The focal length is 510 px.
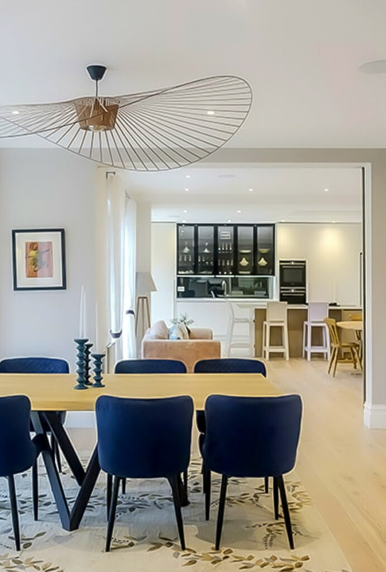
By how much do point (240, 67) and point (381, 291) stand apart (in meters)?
2.75

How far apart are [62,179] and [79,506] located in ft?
9.76

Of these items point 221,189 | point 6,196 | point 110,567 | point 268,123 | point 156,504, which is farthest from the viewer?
point 221,189

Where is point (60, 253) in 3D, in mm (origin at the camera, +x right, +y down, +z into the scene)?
(-1240, -305, 4801)

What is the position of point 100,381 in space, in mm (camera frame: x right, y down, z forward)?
(-588, 604, 3264)

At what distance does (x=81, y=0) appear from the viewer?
2.18 m

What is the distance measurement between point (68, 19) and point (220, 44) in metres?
0.77

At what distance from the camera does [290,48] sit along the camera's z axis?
2676 millimetres

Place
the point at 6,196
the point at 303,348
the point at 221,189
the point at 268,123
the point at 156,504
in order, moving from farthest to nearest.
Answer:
the point at 303,348, the point at 221,189, the point at 6,196, the point at 268,123, the point at 156,504

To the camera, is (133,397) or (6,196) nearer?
(133,397)

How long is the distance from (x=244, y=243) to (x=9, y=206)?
7.54 meters

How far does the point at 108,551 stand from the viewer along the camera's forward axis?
2.68 m

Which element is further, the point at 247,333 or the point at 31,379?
the point at 247,333

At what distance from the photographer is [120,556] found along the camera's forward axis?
2641 millimetres

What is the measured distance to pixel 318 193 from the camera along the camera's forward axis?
7.52 metres

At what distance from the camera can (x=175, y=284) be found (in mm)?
11297

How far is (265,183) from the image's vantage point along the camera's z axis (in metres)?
6.74

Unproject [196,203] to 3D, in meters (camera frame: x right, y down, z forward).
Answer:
(0.06, -1.33, 8.28)

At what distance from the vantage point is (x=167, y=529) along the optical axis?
9.62 ft

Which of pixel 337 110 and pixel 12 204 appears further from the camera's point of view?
pixel 12 204

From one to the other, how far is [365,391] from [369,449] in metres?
0.91

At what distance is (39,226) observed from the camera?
4.80 meters

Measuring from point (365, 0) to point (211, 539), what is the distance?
2743mm
